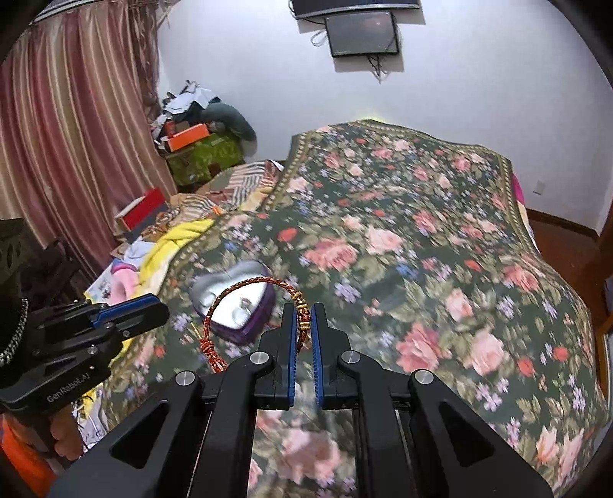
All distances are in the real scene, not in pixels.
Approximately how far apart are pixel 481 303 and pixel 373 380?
0.714 ft

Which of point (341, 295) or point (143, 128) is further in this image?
point (143, 128)

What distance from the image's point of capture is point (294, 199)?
0.560 meters

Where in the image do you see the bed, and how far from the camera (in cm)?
[422, 230], 32.8 cm

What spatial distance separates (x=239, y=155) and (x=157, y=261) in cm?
144.4

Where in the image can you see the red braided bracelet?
[249,285]

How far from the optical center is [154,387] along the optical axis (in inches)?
7.73

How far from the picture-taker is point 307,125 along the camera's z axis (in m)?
1.417

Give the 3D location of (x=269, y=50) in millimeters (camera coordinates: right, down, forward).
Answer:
(-190, -1315, 1104)

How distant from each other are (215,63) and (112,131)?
912mm

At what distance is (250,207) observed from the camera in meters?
0.615

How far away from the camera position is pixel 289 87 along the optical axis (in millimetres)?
1260

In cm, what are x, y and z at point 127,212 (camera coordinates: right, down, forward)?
(-84.0, -20.1, 92.9)

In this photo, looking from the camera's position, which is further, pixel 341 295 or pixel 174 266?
pixel 174 266

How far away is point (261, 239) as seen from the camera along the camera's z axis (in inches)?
14.14

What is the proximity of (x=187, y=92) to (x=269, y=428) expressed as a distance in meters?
1.839

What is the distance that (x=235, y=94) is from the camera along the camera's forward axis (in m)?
1.410

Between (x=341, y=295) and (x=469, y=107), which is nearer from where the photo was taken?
(x=341, y=295)

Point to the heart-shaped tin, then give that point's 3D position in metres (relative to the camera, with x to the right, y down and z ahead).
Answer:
[234, 307], at (-0.071, 0.059, 0.248)

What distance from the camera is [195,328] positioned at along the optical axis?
0.840 ft
